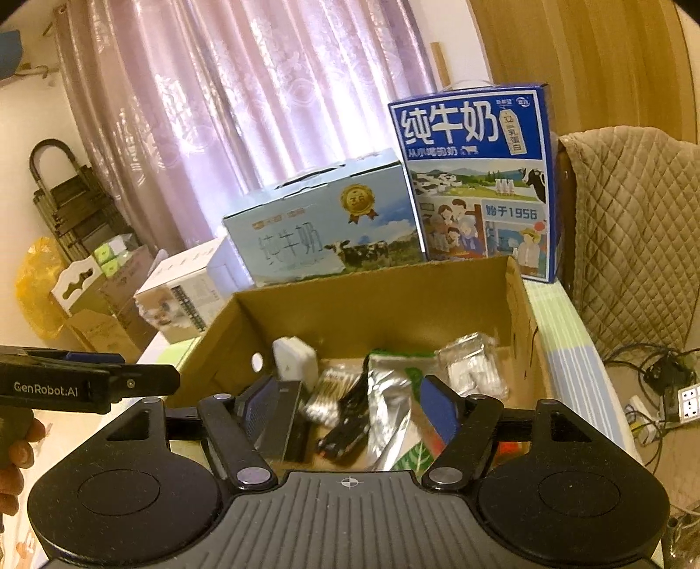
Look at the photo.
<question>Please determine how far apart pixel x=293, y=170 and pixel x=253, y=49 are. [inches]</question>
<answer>23.3 inches</answer>
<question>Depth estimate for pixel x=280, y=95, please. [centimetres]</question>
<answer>114.2 centimetres</answer>
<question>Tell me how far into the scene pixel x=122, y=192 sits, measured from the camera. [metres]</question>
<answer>1.499 metres</answer>
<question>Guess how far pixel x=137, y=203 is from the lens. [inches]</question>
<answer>60.2 inches</answer>
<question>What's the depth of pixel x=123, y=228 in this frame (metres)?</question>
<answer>1.623 metres</answer>
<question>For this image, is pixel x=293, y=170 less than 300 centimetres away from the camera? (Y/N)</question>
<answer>Y</answer>
